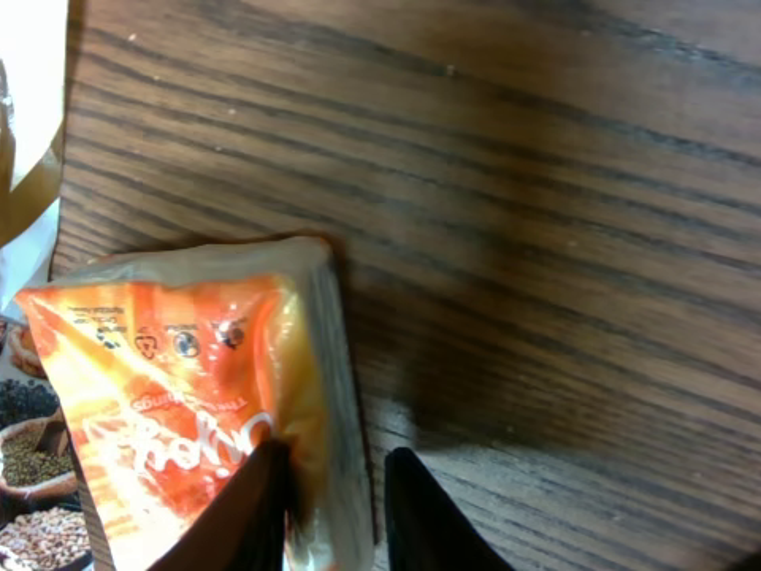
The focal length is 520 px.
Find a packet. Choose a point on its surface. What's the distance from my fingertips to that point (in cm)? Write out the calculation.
Where the fingertips would meet: pixel (340, 472), depth ≈ 9.5 cm
Packet: pixel (189, 335), depth ≈ 8.8 cm
Ahead = object depth − fingertip depth = 8.8 − 9.5 = -0.7 cm
Right of the fingertips ≈ -2.6 cm
Down from the fingertips ≈ -2.6 cm
Distance = √(ahead² + right² + down²) = √((-0.7)² + (-2.6)² + (-2.6)²) = 3.7 cm
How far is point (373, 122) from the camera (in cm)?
8.6
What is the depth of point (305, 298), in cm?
8.4
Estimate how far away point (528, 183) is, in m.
0.081
